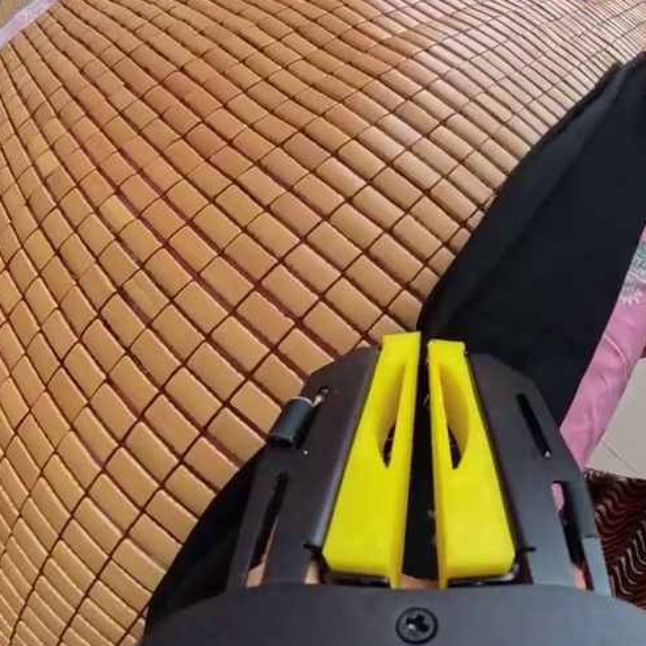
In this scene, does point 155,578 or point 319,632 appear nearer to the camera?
point 319,632

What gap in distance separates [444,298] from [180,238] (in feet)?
0.704

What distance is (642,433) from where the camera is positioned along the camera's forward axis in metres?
0.760

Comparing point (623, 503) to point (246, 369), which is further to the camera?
point (623, 503)

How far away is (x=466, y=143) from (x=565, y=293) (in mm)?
169

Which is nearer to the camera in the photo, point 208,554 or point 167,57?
point 208,554

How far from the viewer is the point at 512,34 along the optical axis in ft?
1.174

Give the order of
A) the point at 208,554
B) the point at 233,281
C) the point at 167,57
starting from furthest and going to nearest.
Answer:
the point at 167,57
the point at 233,281
the point at 208,554

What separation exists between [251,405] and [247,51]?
1.179 feet

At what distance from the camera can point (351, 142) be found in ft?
1.027

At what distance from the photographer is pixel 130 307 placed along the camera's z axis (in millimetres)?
279

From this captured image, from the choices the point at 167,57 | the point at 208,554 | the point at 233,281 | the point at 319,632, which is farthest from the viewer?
the point at 167,57

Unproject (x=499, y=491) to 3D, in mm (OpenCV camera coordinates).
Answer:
(35, 35, 65)

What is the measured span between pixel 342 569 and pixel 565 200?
352 mm

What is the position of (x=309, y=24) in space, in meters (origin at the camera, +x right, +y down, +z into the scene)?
(-0.040, -0.342, 0.357)

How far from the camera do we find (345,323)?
0.272m

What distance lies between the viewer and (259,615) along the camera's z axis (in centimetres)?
4.9

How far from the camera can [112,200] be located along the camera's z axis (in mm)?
307

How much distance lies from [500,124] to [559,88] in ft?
0.438

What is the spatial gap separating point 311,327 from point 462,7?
48.3cm

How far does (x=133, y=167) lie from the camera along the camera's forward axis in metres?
0.315

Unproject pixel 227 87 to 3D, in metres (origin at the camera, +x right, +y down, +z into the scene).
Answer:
(-0.109, -0.233, 0.336)

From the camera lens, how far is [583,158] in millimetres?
296
